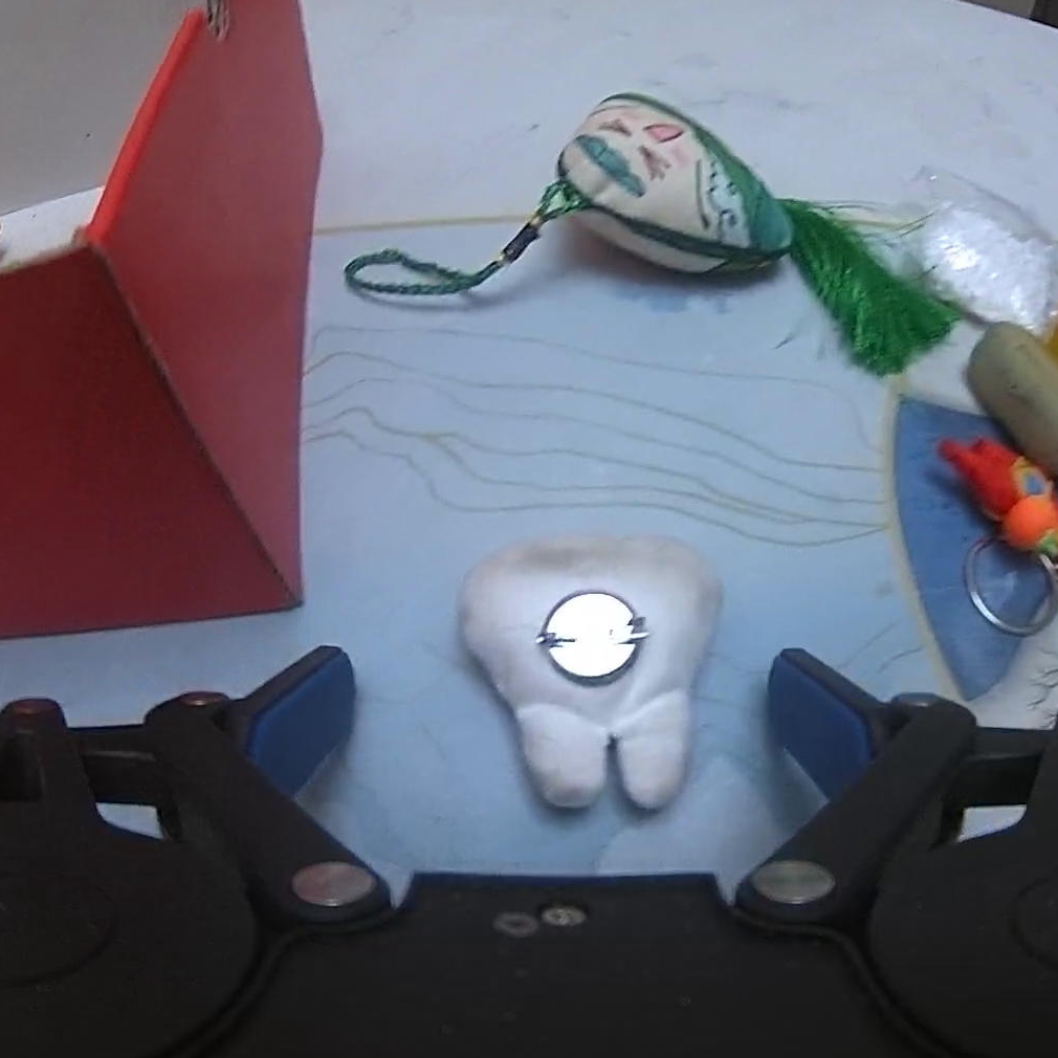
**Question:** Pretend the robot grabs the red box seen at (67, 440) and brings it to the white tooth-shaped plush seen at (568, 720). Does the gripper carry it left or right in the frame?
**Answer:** right

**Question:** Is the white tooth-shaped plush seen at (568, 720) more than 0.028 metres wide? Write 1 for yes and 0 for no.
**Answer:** 1

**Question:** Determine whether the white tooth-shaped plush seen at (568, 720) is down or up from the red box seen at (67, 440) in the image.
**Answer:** down

